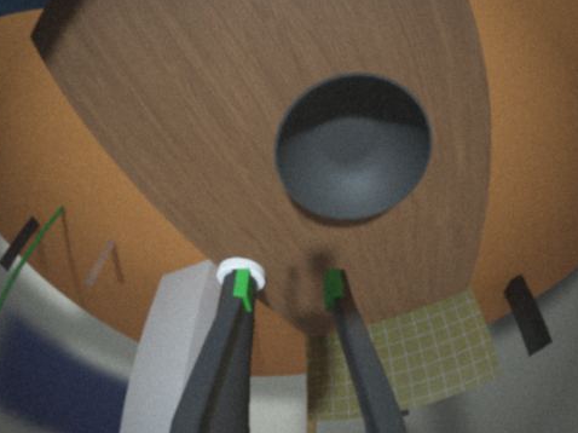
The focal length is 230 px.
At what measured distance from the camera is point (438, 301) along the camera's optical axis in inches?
20.87

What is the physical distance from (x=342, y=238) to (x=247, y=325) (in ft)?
0.66

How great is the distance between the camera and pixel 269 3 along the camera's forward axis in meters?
0.15

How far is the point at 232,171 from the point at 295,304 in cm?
35.0

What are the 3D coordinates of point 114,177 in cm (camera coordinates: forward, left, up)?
(102.9, 97.4, 22.4)

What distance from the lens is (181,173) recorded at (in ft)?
0.93

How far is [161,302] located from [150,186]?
143.6 centimetres

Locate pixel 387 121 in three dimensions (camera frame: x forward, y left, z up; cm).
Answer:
(22.6, -10.8, 10.5)

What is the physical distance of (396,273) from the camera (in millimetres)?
428

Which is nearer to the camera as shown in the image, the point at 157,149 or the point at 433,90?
the point at 433,90

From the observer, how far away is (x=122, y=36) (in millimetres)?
158

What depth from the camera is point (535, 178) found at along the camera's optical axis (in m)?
0.93

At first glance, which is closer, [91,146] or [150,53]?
[150,53]

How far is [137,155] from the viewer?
26.3cm

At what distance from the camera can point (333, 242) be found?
0.37 meters

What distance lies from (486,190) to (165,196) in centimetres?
51.2

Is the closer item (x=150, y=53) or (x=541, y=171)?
(x=150, y=53)
